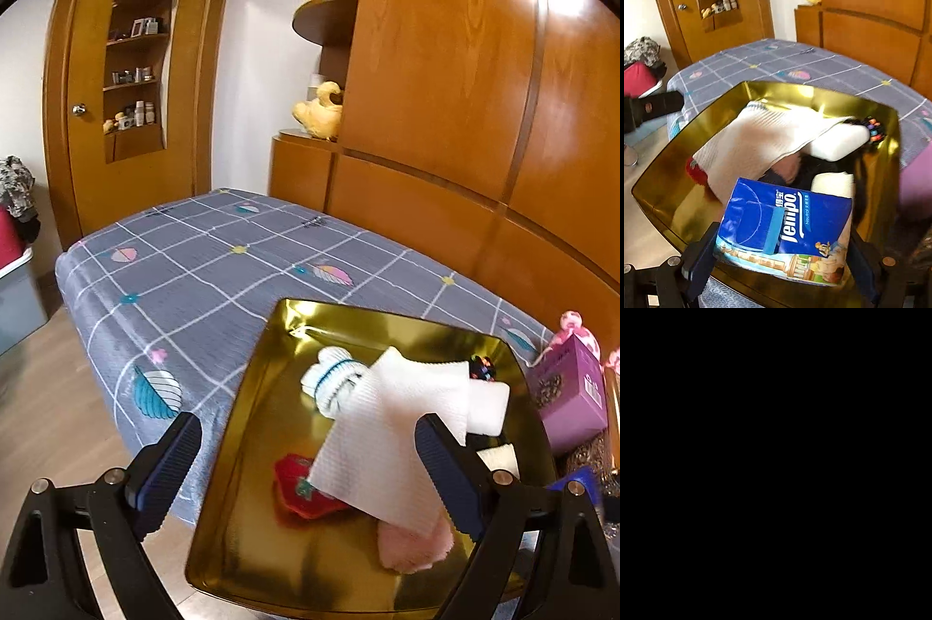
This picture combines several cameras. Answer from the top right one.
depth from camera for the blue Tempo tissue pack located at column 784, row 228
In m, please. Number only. 0.090
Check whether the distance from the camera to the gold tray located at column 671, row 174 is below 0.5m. Yes.
